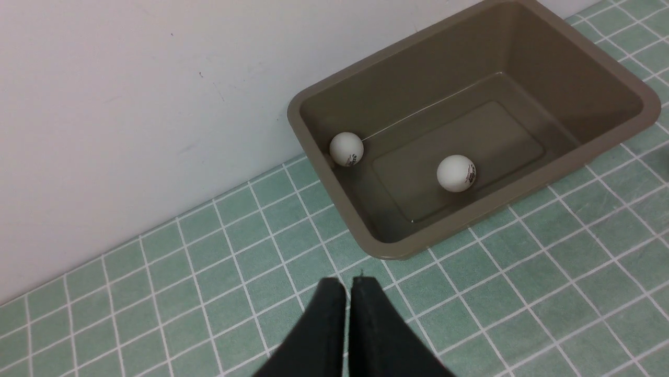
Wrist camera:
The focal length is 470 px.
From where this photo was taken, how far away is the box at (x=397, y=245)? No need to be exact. Roughly 40 cm from the viewpoint.
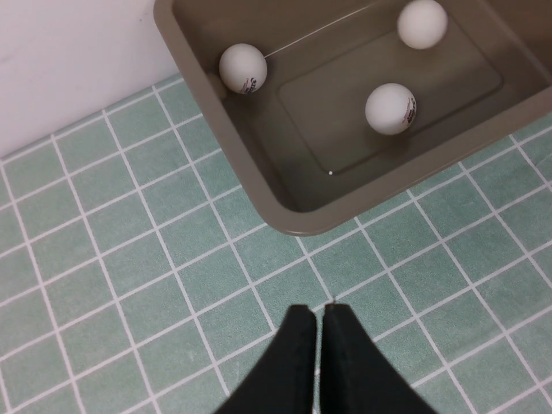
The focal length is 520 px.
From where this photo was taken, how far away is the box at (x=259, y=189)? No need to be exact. Roughly 32 cm from the viewpoint.
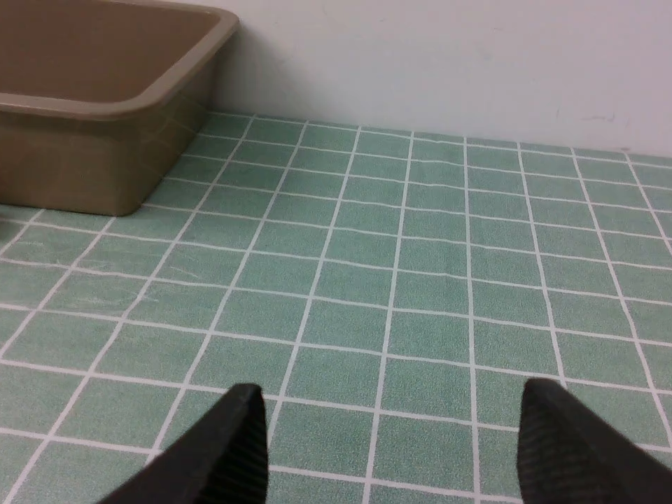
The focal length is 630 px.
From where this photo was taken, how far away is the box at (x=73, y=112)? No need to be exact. Roughly 37 cm from the viewpoint.
